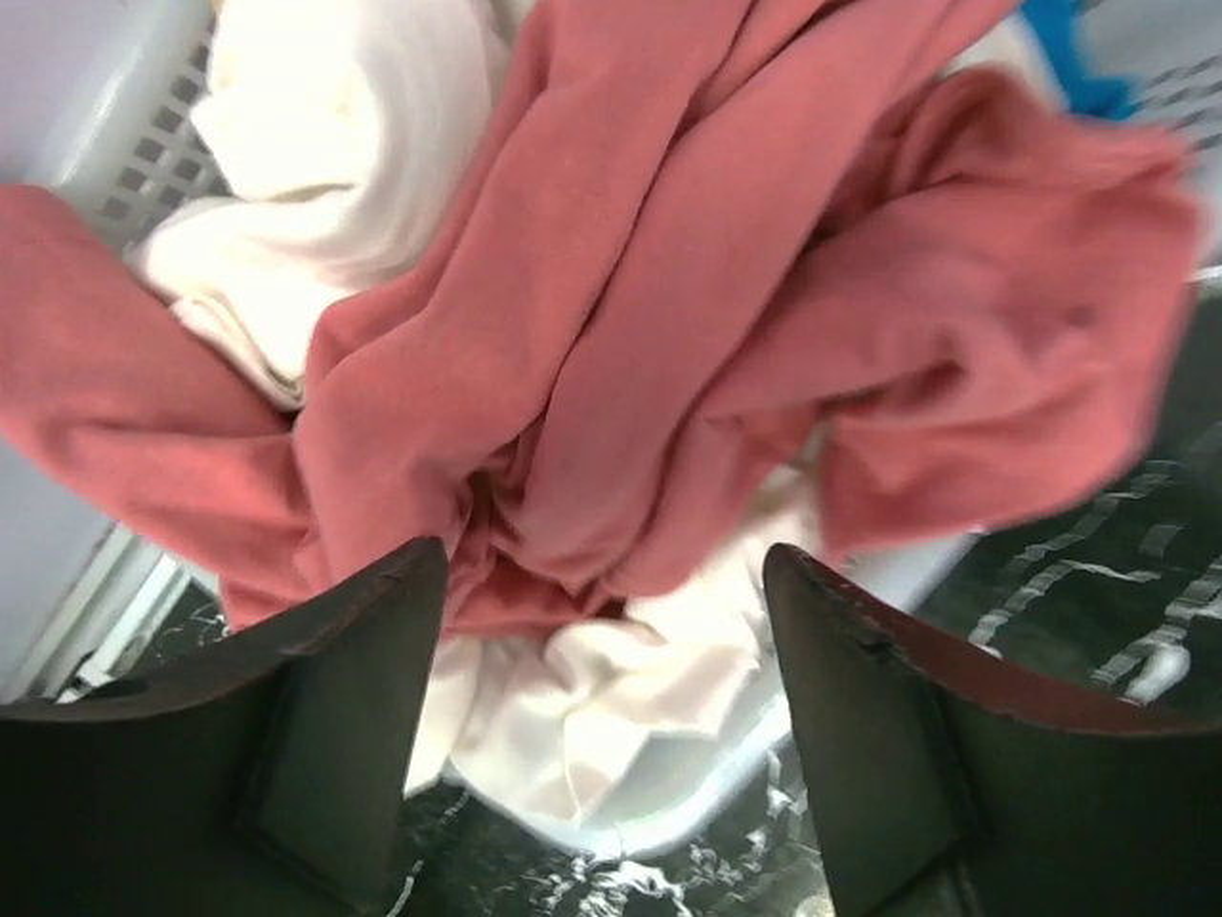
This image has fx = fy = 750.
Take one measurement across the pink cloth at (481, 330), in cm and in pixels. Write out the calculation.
Real size ~ 26.9 cm
Edge pixels: (12, 441), (1183, 165)
Size in the image = sqrt((1183 - 12)**2 + (441 - 165)**2) = 1203 px
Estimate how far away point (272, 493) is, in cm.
18.1
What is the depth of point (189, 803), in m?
0.061
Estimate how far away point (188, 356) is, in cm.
19.5
